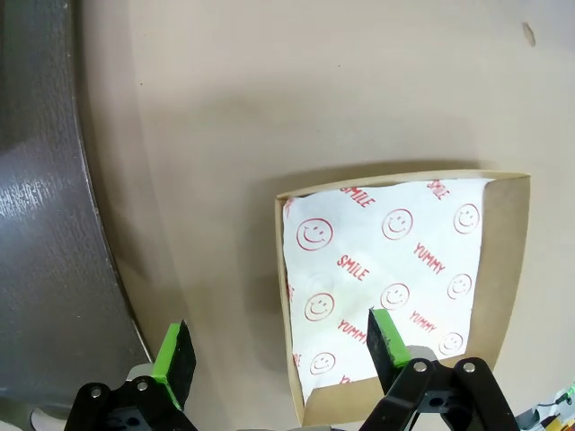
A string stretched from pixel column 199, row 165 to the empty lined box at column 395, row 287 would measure 13 cm.
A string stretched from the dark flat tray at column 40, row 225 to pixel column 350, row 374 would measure 22 cm.
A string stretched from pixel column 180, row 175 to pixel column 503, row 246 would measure 19 cm.
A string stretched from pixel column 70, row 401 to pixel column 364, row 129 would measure 29 cm.
